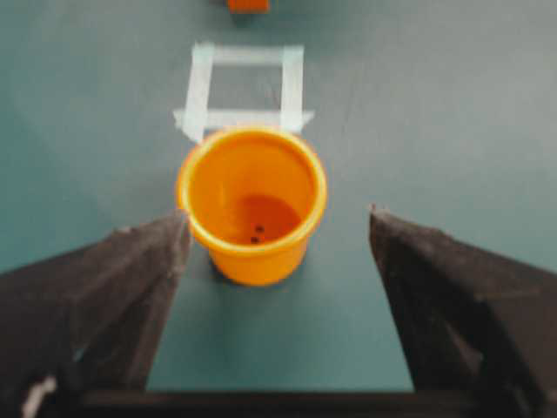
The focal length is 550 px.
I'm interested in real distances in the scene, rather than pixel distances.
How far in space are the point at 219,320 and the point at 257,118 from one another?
0.370ft

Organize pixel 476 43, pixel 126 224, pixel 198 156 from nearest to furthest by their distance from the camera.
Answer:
1. pixel 198 156
2. pixel 126 224
3. pixel 476 43

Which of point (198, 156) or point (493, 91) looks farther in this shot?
point (493, 91)

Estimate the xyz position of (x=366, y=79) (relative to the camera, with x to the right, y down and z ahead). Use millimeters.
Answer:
(55, -71, 312)

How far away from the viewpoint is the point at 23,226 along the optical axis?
0.269 metres

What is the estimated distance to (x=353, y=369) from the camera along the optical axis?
0.762 ft

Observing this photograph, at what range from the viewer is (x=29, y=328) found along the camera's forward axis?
7.7cm

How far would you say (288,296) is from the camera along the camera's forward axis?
0.816 feet

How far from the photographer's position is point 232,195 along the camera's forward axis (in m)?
0.258

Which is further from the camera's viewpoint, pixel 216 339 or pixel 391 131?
pixel 391 131

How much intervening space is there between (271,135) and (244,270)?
57 millimetres

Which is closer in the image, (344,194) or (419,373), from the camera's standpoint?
(419,373)

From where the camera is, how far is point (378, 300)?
0.247 meters

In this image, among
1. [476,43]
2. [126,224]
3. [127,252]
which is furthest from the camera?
[476,43]

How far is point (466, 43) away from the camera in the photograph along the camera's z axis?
32.6cm

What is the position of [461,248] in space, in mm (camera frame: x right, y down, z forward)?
(38, 9, 109)

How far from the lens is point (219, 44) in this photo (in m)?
0.328

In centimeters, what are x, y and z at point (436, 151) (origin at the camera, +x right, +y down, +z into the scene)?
(8.7, -2.8, 28.7)

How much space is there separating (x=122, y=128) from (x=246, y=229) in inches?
3.66

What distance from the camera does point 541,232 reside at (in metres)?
0.263

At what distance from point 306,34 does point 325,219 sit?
4.95 inches

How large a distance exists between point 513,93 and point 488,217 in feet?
0.273

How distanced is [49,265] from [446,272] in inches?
2.75
